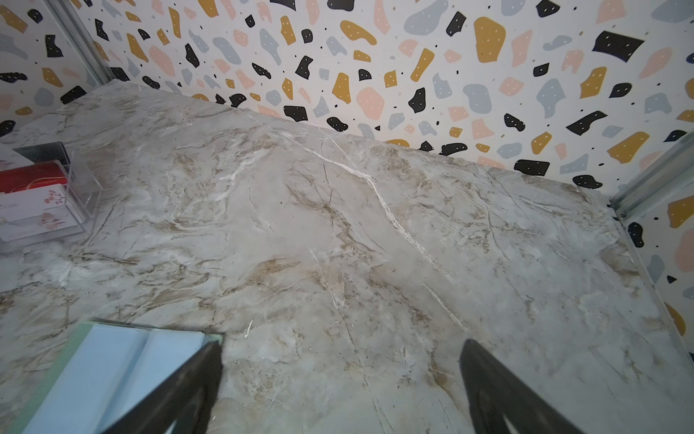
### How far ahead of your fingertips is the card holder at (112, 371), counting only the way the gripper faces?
about 9.0 centimeters

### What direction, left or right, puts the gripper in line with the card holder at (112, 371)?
left

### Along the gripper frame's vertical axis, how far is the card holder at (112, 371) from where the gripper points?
down 15.1 centimeters

